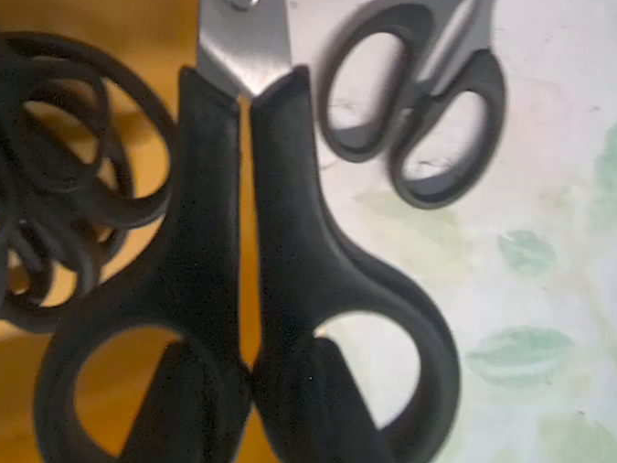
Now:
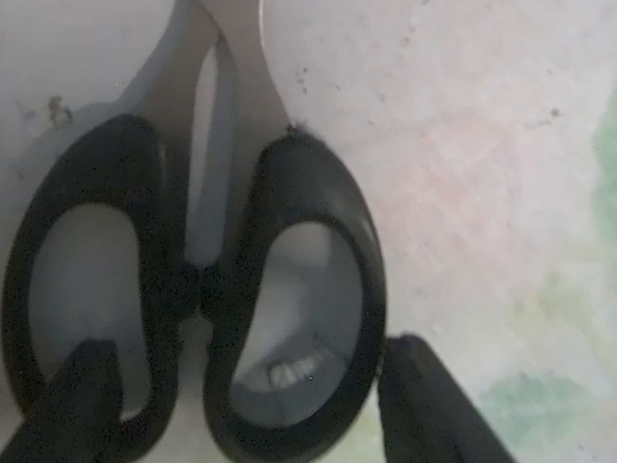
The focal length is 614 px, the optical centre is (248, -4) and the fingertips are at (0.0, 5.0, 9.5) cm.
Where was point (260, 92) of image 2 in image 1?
[483, 26]
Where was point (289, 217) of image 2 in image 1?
[472, 87]
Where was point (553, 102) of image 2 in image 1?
[597, 103]
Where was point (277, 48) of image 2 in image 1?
[497, 12]
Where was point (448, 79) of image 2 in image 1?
[557, 67]
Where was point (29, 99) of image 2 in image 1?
out of view
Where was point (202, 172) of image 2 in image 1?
[444, 46]
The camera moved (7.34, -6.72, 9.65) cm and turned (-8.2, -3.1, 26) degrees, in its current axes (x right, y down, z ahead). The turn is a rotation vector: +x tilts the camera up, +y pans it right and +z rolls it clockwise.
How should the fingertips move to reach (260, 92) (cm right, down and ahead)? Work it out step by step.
Same point in image 1: (483, 26)
Lens distortion: small
Without the rotation = (483, 26) rotated by (8.2, 3.1, -26) degrees = (494, -177)
Disparity in y = -177 - 92 = -269 px
Pixels from centre = -177 - (-4) = -173 px
Depth = (focal length × move down - pixels from centre × move ahead) / disparity = (614 × (-6.72) - (-173) × 9.65) / (-269) = (-4126.08 - (-1669.45)) / (-269) = -2456.63 / (-269) = 9.1 cm
Right of the camera = (x - centre x) × depth / focal length = (260 - 248) × 9.1 / 614 = 0.2 cm
Down from the camera = (y - centre y) × depth / focal length = (92 - (-4)) × 9.1 / 614 = 1.4 cm
Offset = (right, down, depth) - fingertips = (0.2, 1.4, 9.1) - (0.0, 5.0, 9.5) = (0.2, -3.6, -0.4) cm
Between the fingers? no
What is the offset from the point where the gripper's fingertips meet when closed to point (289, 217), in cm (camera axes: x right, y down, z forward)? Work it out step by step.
Same point in image 1: (472, 87)
Lens distortion: small
Without the rotation = (472, 87) rotated by (8.2, 3.1, -26) degrees = (508, -115)
Disparity in y = -115 - 217 = -332 px
Pixels from centre = -115 - (-4) = -111 px
Depth = (focal length × move down - pixels from centre × move ahead) / disparity = (614 × (-6.72) - (-111) × 9.65) / (-332) = (-4126.08 - (-1071.15)) / (-332) = -3054.93 / (-332) = 9.2 cm
Right of the camera ≈ 0.6 cm
Down from the camera ≈ 3.1 cm
Offset = (right, down, depth) - fingertips = (0.6, 3.1, 9.2) - (0.0, 5.0, 9.5) = (0.6, -1.9, -0.3) cm
Between the fingers? no
